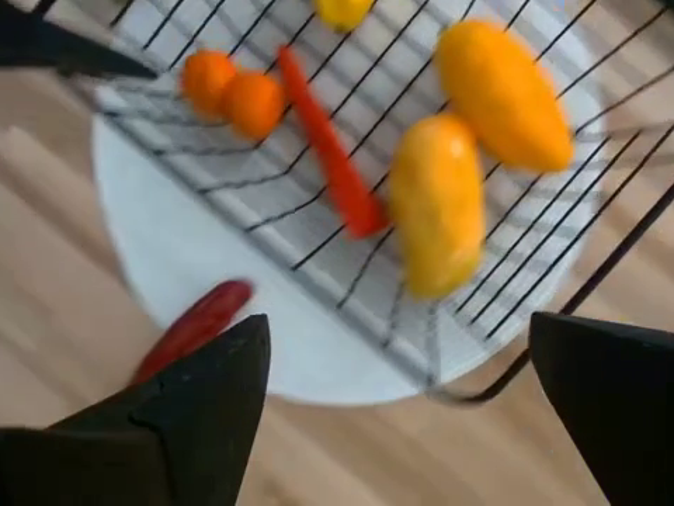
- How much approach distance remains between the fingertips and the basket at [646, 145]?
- approximately 24.1 centimeters
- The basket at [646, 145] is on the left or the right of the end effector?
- right
